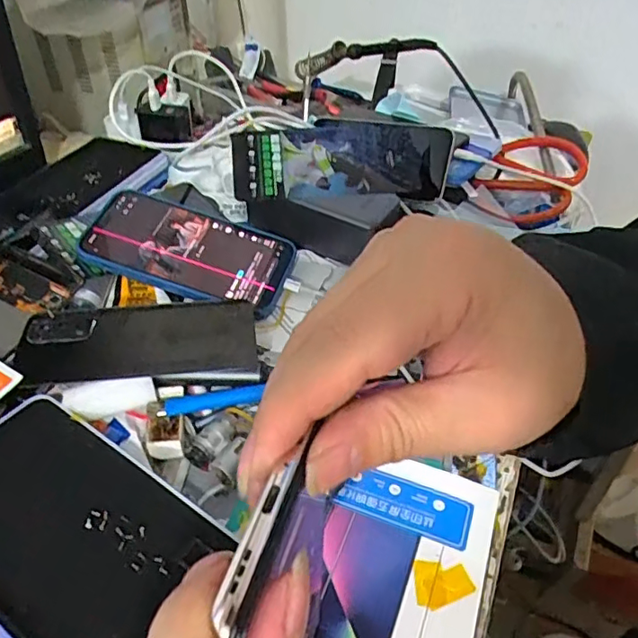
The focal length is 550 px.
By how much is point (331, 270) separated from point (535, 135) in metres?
0.305

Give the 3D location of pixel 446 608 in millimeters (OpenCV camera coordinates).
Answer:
(63, 143, 273)

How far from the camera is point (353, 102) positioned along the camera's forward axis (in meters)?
0.729

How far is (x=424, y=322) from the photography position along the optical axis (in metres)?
0.150

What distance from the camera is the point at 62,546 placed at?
0.288 meters

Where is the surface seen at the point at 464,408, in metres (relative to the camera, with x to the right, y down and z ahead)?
(0.043, 0.026, 0.163)

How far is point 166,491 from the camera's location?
0.993 feet

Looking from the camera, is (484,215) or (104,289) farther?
(484,215)

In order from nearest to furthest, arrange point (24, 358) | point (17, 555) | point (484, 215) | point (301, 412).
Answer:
point (301, 412)
point (17, 555)
point (24, 358)
point (484, 215)

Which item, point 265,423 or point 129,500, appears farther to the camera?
point 129,500

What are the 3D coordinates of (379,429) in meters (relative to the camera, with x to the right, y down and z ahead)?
(0.018, 0.032, 0.160)

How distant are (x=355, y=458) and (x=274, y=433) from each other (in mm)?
26

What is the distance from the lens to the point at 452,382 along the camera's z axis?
16.7 centimetres

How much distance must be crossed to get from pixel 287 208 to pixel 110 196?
0.511ft

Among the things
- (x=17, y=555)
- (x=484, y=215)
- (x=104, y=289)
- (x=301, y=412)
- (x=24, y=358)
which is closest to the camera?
(x=301, y=412)

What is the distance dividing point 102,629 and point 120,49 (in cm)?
60.1

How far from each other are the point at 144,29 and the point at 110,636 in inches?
23.56

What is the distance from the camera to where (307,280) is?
0.452 metres

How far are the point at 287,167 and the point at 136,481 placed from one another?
0.277 meters

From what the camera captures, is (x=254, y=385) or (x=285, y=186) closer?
(x=254, y=385)

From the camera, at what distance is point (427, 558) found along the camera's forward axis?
29.1 cm

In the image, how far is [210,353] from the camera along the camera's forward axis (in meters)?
0.366

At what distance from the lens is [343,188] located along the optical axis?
1.493 feet
